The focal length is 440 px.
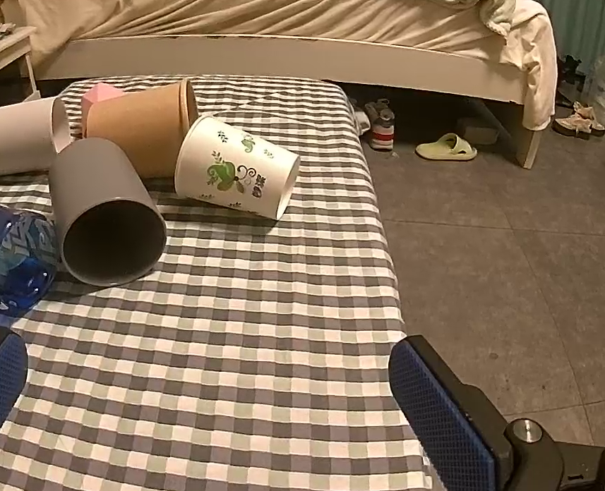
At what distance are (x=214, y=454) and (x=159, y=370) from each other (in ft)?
0.205

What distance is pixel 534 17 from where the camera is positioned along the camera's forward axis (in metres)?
1.178

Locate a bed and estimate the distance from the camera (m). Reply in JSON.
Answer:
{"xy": [282, 10], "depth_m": 1.182}

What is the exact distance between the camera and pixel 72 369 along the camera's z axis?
224 millimetres

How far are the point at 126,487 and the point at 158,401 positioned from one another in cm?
5.5

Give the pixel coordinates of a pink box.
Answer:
(102,97)

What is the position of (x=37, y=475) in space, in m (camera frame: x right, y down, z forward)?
(-0.128, 0.124, 0.171)

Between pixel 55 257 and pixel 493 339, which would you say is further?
pixel 493 339

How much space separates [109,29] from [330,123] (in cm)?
109.5

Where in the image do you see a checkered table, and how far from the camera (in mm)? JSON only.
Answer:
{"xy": [211, 405], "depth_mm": 223}

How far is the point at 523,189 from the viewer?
1.430 m

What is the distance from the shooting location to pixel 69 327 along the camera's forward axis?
24.6 cm

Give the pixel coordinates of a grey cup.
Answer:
[105,214]

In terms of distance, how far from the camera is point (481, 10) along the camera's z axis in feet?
3.817

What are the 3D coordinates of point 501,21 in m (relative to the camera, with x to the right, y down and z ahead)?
(0.682, -0.685, 1.169)

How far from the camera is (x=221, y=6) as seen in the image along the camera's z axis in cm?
116.8

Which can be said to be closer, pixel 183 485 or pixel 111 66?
pixel 183 485

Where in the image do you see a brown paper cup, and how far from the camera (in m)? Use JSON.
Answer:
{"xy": [140, 130], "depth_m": 0.322}

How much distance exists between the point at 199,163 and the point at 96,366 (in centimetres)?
16.3

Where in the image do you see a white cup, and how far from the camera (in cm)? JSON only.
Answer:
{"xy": [6, 144], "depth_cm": 32.6}

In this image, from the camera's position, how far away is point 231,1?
45.76 inches

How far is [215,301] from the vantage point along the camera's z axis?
28.0 cm

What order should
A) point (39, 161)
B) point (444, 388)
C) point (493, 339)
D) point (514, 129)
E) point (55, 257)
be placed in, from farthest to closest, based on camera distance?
point (514, 129)
point (493, 339)
point (39, 161)
point (55, 257)
point (444, 388)
